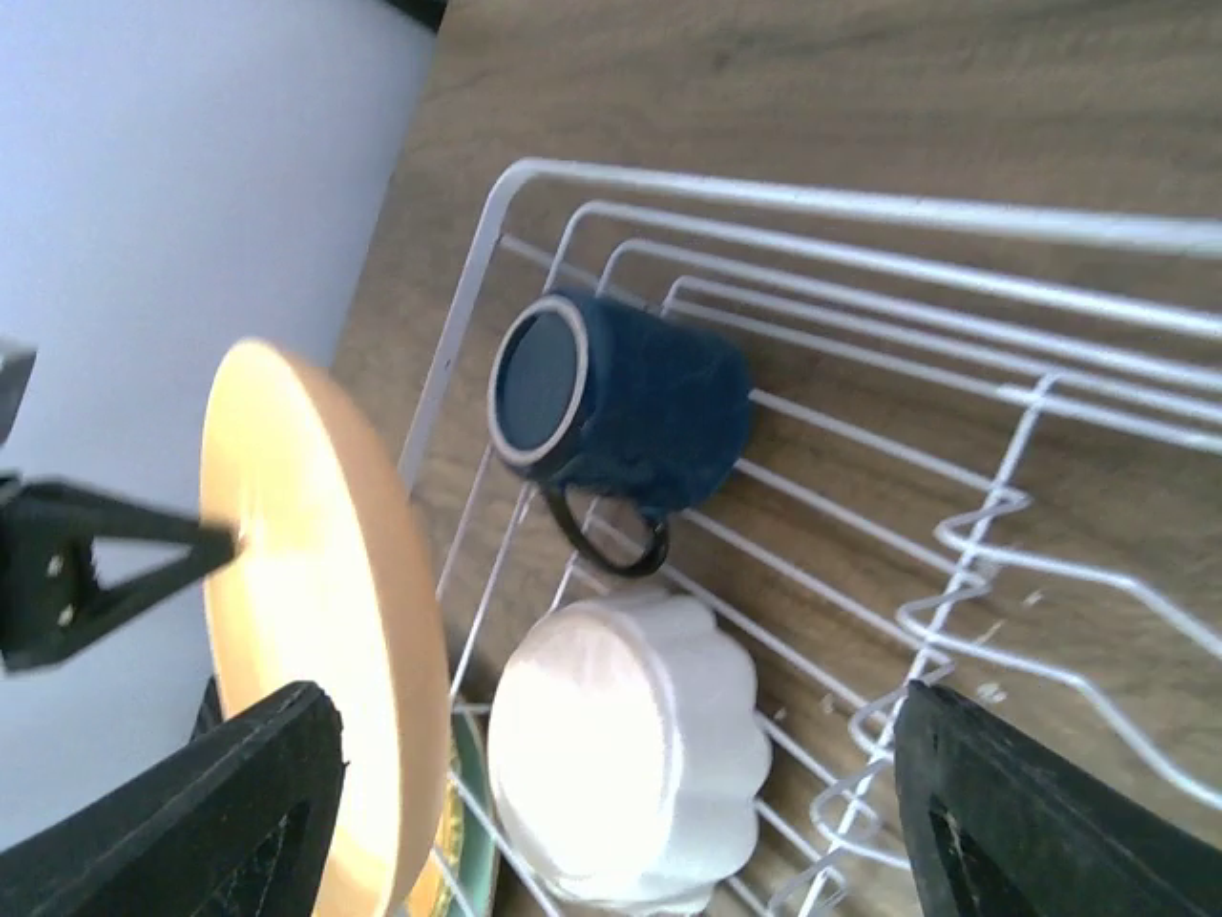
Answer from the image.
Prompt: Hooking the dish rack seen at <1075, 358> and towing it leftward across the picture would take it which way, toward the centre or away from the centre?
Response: toward the centre

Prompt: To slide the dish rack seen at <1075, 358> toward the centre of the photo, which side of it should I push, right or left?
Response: right

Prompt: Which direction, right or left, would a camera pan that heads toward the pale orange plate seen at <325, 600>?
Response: left

